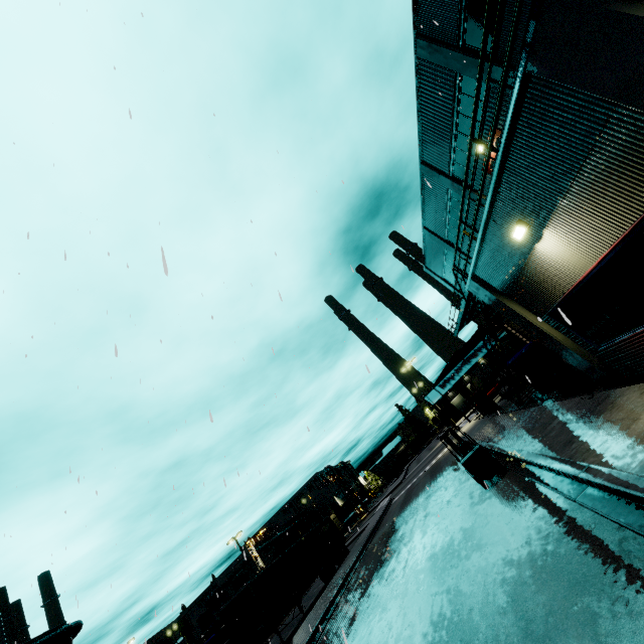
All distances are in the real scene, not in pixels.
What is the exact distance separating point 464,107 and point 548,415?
15.3 m

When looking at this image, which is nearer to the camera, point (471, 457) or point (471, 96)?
point (471, 457)

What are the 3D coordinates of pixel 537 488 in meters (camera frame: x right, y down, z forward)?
(5.48, 4.23, 8.17)

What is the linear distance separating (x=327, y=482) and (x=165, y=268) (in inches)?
2399

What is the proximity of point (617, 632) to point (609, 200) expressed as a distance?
19.5 ft

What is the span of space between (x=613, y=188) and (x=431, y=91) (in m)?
15.9

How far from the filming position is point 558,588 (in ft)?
15.5

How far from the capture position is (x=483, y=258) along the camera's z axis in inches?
387

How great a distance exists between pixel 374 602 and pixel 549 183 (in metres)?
13.9

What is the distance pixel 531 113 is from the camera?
17.3 feet

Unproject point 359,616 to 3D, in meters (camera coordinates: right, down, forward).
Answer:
(1.36, 10.58, 11.58)

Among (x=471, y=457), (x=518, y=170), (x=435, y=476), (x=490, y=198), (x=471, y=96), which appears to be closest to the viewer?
(x=518, y=170)

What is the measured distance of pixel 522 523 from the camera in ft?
23.9

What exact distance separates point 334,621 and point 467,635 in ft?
37.7

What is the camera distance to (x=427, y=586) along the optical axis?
8.80 metres

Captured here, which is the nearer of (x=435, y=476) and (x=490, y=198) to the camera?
(x=490, y=198)

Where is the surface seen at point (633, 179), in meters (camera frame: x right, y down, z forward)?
(4.70, -2.15, 4.86)

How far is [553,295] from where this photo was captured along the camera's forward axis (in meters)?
8.53

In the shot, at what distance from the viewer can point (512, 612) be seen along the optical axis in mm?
5098

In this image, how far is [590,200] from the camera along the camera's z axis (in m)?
5.66

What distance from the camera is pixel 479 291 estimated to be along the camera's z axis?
1122cm

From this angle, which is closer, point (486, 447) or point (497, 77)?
point (497, 77)

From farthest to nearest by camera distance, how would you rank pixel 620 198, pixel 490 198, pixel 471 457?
pixel 471 457 → pixel 490 198 → pixel 620 198
